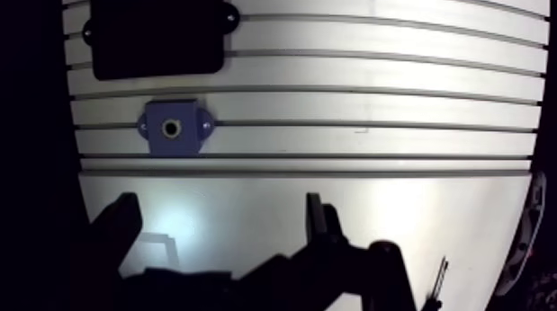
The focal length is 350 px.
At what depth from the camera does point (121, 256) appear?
0.469 feet

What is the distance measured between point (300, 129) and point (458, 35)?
0.280m

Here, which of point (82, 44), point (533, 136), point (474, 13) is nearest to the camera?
point (474, 13)

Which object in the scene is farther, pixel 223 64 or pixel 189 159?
pixel 189 159

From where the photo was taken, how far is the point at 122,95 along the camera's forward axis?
19.08 inches

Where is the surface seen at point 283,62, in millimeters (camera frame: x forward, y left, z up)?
(462, -7, 128)

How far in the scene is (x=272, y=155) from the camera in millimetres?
511

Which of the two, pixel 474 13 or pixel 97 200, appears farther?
pixel 97 200

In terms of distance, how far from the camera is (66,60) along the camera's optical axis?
0.460m

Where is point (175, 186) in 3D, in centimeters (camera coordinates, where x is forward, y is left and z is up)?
(51.7, 16.0, -4.8)

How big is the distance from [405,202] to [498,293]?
0.359 metres

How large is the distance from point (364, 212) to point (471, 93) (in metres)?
0.255

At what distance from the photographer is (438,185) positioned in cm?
50.8

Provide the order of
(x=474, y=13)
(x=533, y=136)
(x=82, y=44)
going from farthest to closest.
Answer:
(x=533, y=136), (x=82, y=44), (x=474, y=13)

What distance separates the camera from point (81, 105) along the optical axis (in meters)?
0.486

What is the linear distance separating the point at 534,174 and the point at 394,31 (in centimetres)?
37.6

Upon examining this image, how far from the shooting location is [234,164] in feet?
1.693

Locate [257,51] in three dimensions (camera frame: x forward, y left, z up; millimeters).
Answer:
(462, 29, 144)

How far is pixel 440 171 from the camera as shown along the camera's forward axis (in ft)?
1.681

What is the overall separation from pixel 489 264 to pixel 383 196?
29.8cm

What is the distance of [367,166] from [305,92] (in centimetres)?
14.8

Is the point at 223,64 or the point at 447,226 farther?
the point at 447,226

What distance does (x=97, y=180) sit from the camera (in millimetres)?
514
